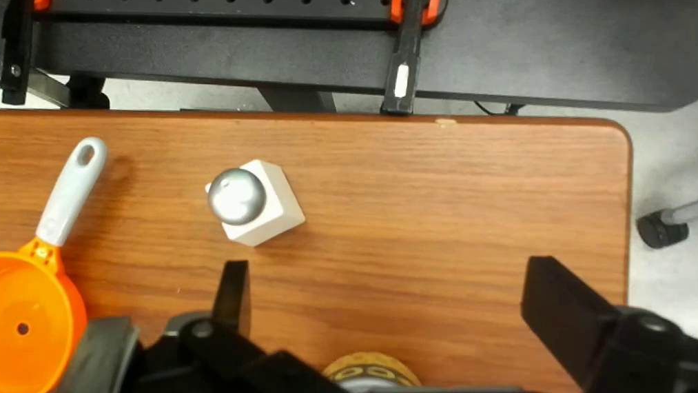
(1) What width must the gripper clear to close on the handle?
Solution: 2 cm
